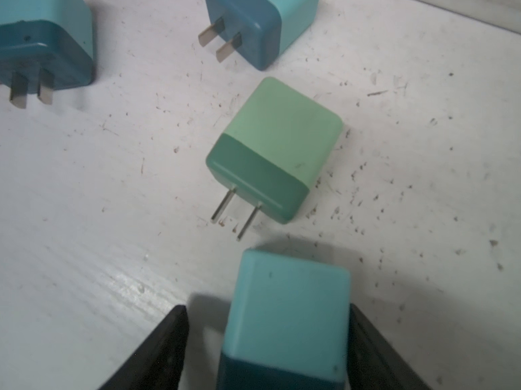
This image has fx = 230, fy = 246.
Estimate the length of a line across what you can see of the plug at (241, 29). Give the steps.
True span ≈ 5.3 cm
Edges: (204, 29), (304, 29)
Span in pixels = 304 - 204 = 100 px
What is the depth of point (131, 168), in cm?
11.3
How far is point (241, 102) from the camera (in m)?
0.121
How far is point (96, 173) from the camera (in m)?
0.112
